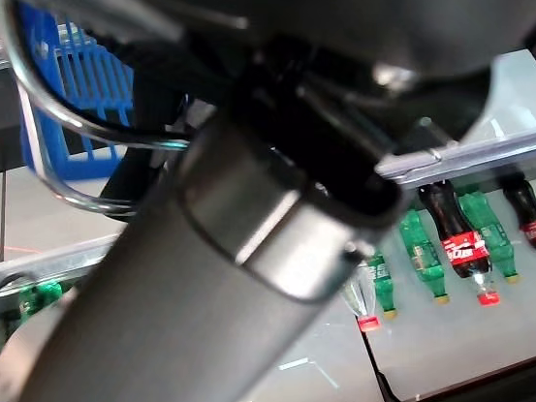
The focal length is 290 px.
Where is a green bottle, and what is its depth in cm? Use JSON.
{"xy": [429, 271], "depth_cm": 67.0}
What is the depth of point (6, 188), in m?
0.764
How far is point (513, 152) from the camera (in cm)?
50.5
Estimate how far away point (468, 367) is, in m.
0.637
